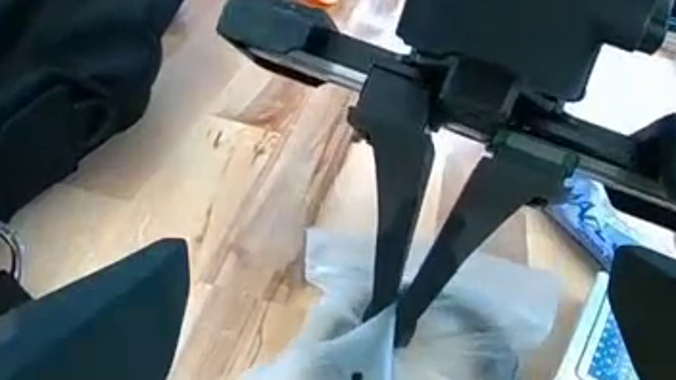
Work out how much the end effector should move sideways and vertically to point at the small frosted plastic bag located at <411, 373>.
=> right 0.5 in, down 3.5 in
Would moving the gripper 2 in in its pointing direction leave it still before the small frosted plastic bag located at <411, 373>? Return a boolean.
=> true
